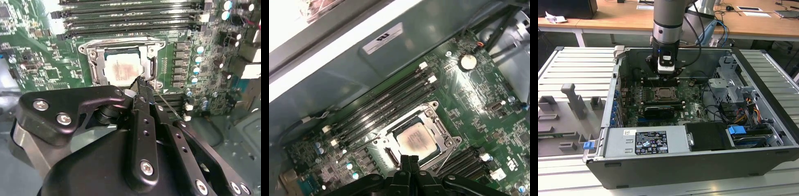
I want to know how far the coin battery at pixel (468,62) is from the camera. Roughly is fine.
Along the camera's viewing axis, the coin battery at pixel (468,62) is 21cm out.
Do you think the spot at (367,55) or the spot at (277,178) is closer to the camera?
Out of the spot at (367,55) and the spot at (277,178), closest to the camera is the spot at (367,55).
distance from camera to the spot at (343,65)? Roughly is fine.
The spot at (343,65) has a depth from the camera of 11cm.
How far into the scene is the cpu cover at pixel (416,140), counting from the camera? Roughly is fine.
The camera is separated from the cpu cover at pixel (416,140) by 21cm.
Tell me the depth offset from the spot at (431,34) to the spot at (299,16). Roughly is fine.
The offset in depth of the spot at (299,16) relative to the spot at (431,34) is 9cm.
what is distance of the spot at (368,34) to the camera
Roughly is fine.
The spot at (368,34) has a depth from the camera of 7cm.
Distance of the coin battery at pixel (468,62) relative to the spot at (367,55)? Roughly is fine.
The distance of the spot at (367,55) from the coin battery at pixel (468,62) is about 15cm.
